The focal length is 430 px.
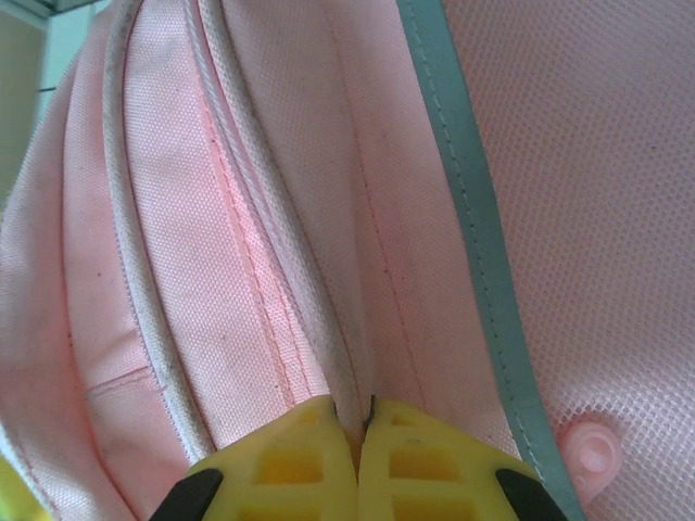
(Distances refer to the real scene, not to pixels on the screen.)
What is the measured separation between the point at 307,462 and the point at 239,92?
0.236 feet

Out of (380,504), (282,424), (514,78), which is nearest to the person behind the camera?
(380,504)

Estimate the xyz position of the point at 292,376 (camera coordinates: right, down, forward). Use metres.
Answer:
(-0.014, 0.028, 0.110)

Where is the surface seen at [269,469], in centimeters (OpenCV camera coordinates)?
(-1.2, 3.3, 6.9)

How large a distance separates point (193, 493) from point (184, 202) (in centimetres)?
8.2

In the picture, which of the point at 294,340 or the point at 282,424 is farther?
the point at 294,340

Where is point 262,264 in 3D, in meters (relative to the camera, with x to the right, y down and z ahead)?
(-0.022, 0.000, 0.111)

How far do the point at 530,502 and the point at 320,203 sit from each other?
66 millimetres

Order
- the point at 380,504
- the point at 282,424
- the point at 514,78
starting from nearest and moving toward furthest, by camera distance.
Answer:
the point at 380,504 → the point at 282,424 → the point at 514,78

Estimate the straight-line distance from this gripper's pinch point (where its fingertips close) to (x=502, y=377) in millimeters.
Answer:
38

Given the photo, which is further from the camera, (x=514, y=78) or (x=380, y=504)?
(x=514, y=78)

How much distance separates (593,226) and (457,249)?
1.25 inches

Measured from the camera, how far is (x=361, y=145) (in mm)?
110

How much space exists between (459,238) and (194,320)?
75 mm

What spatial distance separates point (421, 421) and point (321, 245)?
39 millimetres

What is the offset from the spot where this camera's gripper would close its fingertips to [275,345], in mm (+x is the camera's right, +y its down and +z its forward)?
(-21, -13, 18)

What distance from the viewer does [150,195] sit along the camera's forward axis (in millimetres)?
123

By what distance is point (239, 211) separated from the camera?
0.371 ft

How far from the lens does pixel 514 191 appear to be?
10.3 cm

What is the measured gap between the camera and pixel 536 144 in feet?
0.34

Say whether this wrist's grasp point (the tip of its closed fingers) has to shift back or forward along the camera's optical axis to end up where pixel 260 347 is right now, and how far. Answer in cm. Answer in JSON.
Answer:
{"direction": "forward", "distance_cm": 2.0}

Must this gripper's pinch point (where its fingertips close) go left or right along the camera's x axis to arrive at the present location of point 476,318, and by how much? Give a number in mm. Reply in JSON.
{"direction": "right", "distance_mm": 30}

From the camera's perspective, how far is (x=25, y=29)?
0.58 m

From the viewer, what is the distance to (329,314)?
0.281 ft

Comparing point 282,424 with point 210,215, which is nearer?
point 282,424

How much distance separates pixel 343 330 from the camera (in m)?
0.09

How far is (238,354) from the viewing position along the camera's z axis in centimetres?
11.6
